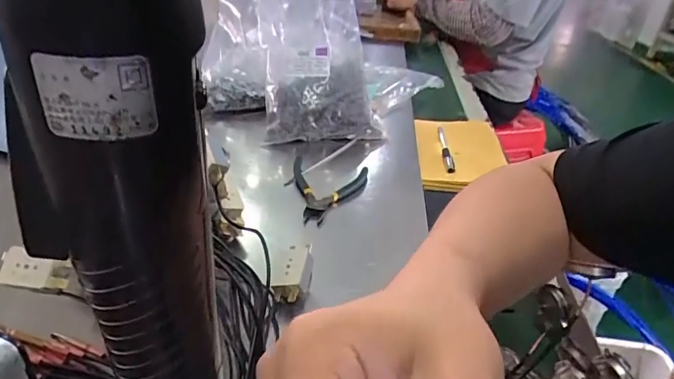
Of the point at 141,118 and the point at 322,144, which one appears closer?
the point at 141,118

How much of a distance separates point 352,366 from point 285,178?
0.553 meters

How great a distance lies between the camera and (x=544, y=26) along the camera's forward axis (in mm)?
1435

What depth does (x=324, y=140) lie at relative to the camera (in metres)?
0.684

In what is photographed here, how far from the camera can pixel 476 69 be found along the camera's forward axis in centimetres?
139.9

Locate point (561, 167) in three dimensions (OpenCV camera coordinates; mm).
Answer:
(172, -17, 362)

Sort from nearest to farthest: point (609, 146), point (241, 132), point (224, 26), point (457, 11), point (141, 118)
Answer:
point (141, 118)
point (609, 146)
point (241, 132)
point (224, 26)
point (457, 11)

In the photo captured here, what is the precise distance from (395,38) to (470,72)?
0.293 m

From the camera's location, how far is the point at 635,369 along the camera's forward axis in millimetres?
1003

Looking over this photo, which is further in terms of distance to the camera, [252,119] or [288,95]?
[252,119]

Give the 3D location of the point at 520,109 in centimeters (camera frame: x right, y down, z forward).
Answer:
(63.0, -27.6, 162.7)

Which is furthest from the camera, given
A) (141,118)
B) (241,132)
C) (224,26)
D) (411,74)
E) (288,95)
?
(411,74)

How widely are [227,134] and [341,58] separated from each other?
216 mm

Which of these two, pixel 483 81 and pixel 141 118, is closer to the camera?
pixel 141 118

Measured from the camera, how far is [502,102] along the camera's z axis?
1530 millimetres

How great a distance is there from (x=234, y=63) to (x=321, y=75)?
173 millimetres

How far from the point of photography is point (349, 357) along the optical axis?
5.63 inches

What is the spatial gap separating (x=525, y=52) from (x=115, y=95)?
4.983 ft

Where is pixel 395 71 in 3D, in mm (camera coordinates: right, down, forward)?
(115, -231, 933)

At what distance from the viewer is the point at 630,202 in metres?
0.307

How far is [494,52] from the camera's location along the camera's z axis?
141.8 centimetres

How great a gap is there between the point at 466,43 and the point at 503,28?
0.108 m

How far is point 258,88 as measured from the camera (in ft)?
2.506
